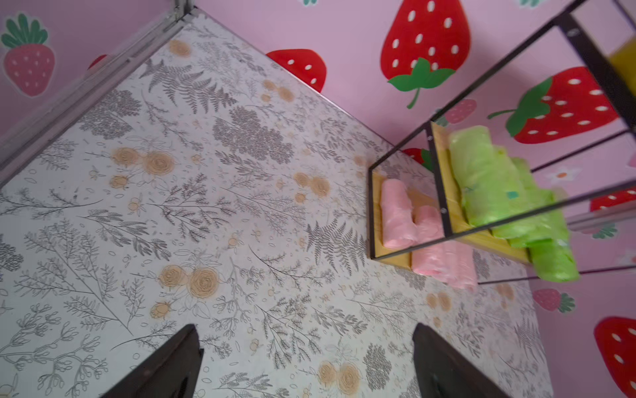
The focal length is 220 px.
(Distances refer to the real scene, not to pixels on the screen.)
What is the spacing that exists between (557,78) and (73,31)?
849mm

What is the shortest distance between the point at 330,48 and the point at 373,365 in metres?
0.58

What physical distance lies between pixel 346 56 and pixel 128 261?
53.0cm

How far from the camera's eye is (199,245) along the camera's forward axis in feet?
1.04

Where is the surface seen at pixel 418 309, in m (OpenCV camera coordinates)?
(0.216, 0.193, 0.444)

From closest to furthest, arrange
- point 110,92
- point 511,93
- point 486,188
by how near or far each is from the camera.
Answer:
point 486,188
point 110,92
point 511,93

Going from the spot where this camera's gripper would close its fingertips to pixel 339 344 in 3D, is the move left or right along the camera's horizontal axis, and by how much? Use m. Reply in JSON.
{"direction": "right", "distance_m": 0.047}

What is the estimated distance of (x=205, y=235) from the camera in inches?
12.83

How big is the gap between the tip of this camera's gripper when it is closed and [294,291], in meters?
0.27

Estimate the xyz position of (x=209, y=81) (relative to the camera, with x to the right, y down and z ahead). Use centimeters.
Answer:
(-19.3, -22.4, 42.5)

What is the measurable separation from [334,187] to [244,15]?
0.39 m

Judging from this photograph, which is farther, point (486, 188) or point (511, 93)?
point (511, 93)

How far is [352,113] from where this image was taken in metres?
0.60

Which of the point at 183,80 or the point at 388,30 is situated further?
the point at 388,30

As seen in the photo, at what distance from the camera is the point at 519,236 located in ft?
1.11

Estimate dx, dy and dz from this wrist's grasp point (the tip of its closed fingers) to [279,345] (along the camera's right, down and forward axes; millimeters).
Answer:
(-43, 134, 222)

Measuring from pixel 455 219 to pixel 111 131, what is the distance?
50.5cm

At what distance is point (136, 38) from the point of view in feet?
1.30

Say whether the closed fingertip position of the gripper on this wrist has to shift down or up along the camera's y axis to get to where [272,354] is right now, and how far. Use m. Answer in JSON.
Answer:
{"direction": "down", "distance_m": 0.142}

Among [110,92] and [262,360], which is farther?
[110,92]

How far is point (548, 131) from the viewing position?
1.688 ft

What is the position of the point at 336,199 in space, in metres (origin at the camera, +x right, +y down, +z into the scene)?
(0.054, -0.013, 0.453)

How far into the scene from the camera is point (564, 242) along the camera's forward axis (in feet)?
1.10

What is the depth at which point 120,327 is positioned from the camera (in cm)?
25.3

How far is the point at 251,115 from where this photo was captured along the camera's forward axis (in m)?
0.44

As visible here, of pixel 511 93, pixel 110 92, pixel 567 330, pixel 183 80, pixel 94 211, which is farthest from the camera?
pixel 567 330

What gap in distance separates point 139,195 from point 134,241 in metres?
0.06
